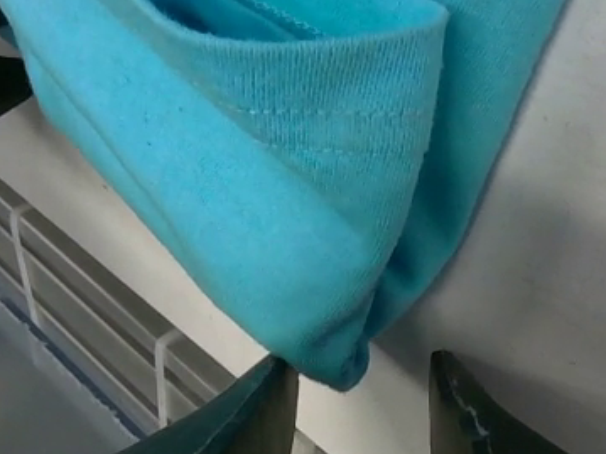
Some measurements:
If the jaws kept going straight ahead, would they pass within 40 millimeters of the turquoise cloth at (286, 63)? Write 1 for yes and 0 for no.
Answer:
0
